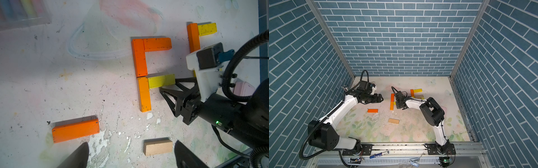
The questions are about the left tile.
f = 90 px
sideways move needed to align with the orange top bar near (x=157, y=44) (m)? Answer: Right by 0.070 metres
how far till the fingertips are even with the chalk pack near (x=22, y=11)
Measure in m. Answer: About 0.152 metres
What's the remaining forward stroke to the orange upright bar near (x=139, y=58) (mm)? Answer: About 188 millimetres
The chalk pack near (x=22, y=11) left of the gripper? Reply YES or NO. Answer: YES
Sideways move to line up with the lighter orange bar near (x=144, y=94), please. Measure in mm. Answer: Right by 33 millimetres
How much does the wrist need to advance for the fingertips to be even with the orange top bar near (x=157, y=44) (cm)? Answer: About 21.8 centimetres
